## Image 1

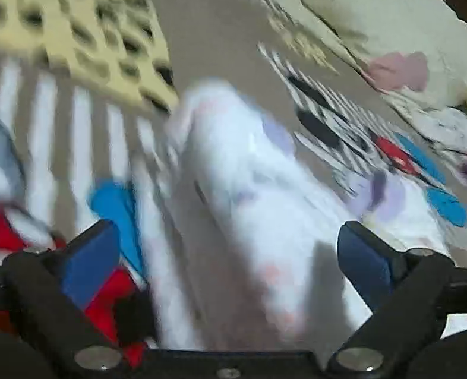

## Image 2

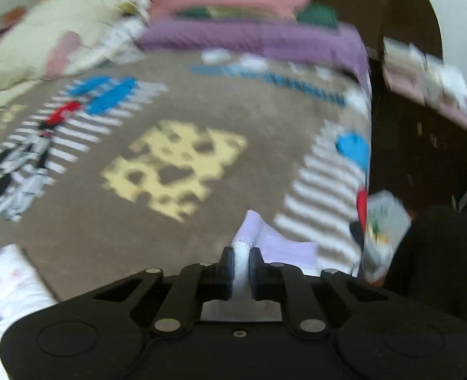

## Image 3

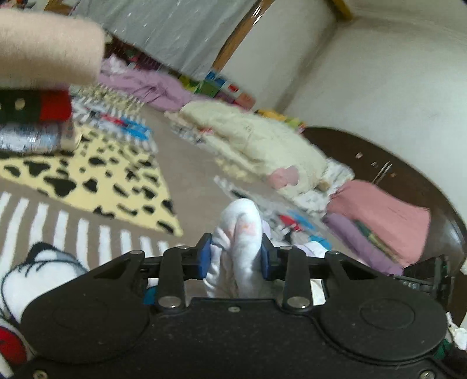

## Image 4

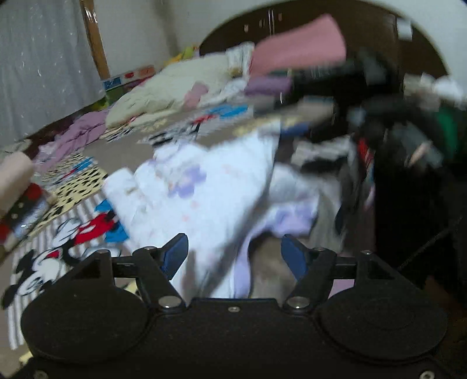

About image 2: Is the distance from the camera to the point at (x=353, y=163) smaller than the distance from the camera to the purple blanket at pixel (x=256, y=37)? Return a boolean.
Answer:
true
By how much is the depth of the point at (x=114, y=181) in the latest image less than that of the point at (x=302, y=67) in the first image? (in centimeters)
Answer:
29.1 centimetres
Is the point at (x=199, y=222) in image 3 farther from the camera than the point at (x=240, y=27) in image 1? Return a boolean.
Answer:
false
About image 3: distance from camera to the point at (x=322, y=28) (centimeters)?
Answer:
approximately 167.0 centimetres
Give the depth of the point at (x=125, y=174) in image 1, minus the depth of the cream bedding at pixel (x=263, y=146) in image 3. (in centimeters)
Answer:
-69.9 centimetres
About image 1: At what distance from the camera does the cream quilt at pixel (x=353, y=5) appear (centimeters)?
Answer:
approximately 88.6 centimetres
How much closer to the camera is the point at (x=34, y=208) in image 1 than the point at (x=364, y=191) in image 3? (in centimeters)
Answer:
84.6 centimetres
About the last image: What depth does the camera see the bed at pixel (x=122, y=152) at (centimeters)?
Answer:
approximately 66.8 centimetres
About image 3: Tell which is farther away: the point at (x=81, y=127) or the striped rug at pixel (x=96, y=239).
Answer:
the point at (x=81, y=127)
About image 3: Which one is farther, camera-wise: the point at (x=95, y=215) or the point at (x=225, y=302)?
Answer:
the point at (x=95, y=215)
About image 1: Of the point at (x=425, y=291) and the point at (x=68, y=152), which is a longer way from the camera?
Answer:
the point at (x=68, y=152)
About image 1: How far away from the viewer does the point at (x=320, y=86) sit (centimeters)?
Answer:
approximately 64.3 centimetres
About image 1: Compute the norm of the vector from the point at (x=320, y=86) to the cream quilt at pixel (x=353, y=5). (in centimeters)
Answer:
approximately 37.0 centimetres
